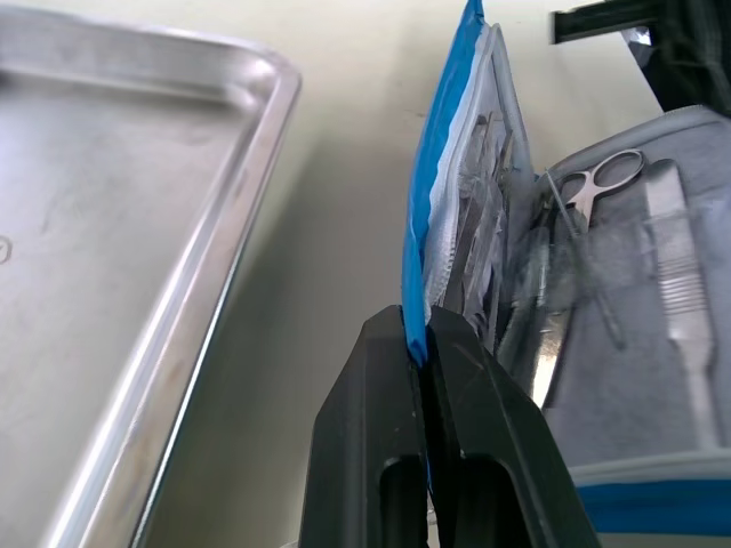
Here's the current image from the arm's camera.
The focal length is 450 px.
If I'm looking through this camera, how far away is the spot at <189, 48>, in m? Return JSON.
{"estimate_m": 0.253}
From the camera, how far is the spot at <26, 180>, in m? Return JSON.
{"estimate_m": 0.200}
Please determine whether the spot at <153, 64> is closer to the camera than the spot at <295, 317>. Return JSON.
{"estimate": false}
